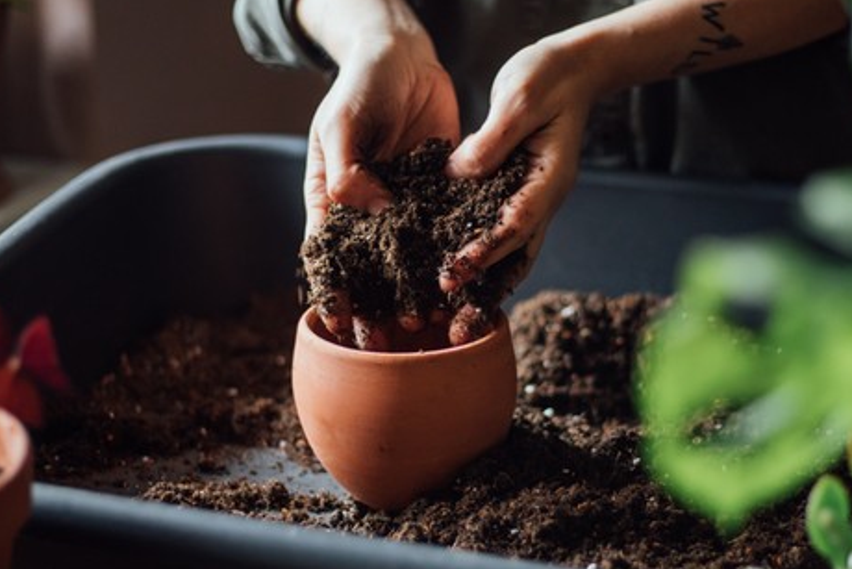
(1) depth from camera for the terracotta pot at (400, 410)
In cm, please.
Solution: The distance from the camera to the terracotta pot at (400, 410) is 122 cm.
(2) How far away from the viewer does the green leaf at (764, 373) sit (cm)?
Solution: The scene depth at the green leaf at (764, 373) is 84 cm.
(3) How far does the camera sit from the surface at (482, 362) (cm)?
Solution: Seen from the camera, the surface at (482, 362) lies at a depth of 123 cm.
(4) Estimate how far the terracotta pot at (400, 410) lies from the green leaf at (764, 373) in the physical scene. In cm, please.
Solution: The vector from the green leaf at (764, 373) to the terracotta pot at (400, 410) has a length of 40 cm.
